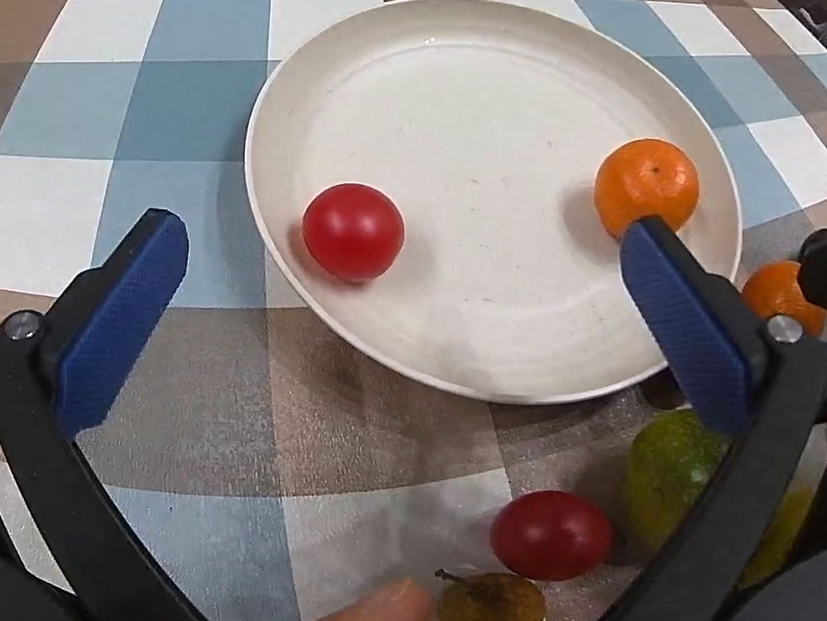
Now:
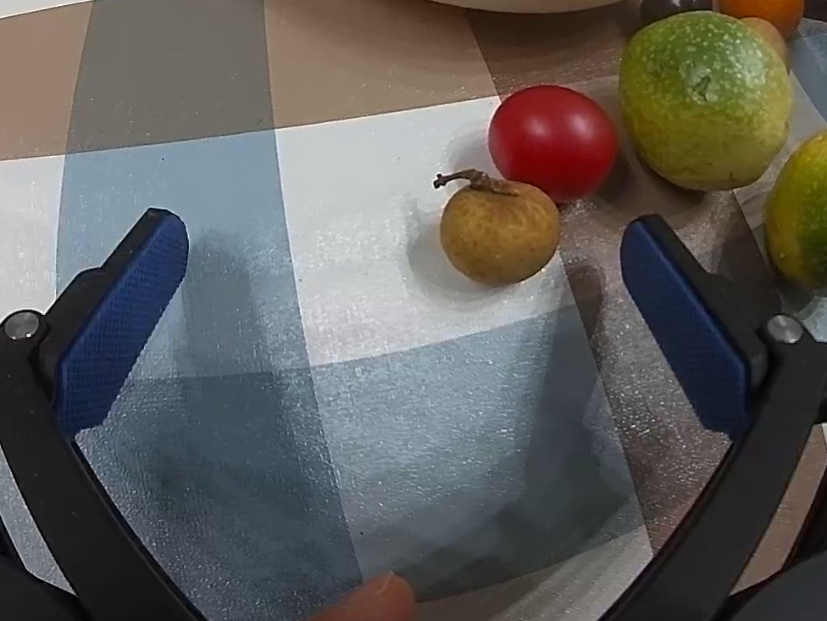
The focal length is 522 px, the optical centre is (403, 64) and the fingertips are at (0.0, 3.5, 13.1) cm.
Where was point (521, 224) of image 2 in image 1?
out of view
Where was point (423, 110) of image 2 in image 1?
[432, 486]
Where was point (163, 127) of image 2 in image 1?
[168, 478]
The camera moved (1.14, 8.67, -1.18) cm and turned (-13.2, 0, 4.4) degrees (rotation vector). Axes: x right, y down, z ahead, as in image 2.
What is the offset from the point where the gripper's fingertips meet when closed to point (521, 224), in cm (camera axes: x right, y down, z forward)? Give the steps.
In image 1: out of view, so can't triangulate
Estimated depth ~ 11.5 cm
Right of the camera ~ 2.8 cm
Down from the camera ~ 3.7 cm
Offset = (right, down, depth) - fingertips = (2.8, 3.7, 11.5) - (0.0, 3.5, 13.1) = (2.8, 0.2, -1.6) cm
If I closed now, would that point be between the fingertips? maybe
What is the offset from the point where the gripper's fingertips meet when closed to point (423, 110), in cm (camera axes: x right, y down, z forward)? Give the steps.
In image 1: (432, 486)
Lens distortion: too large to triangulate
Estimated depth ~ 16.5 cm
Right of the camera = (x - centre x) * depth / focal length = (423 - 403) * 16.5 / 522 = 0.6 cm
Down from the camera = (y - centre y) * depth / focal length = (110 - 64) * 16.5 / 522 = 1.5 cm
Offset = (right, down, depth) - fingertips = (0.6, 1.5, 16.5) - (0.0, 3.5, 13.1) = (0.6, -2.0, 3.4) cm
If I closed now, would that point be between the fingertips? no
